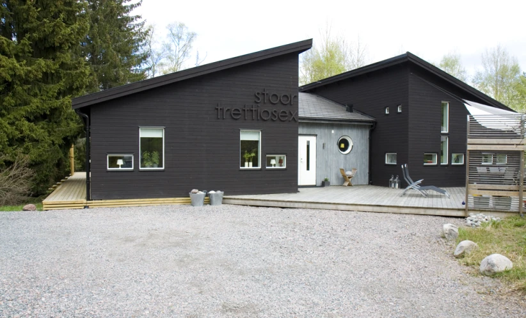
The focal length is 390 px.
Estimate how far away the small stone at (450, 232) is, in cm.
638.3
